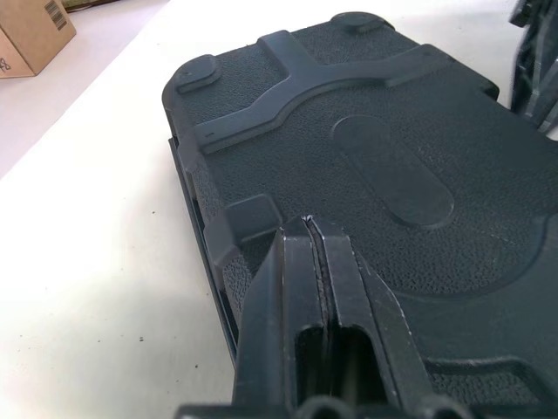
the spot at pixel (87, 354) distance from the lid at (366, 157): 0.145 metres
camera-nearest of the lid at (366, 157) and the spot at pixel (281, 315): The spot at pixel (281, 315)
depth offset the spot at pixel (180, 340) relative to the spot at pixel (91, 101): -0.124 metres
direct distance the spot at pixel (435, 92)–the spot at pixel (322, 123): 0.052 metres
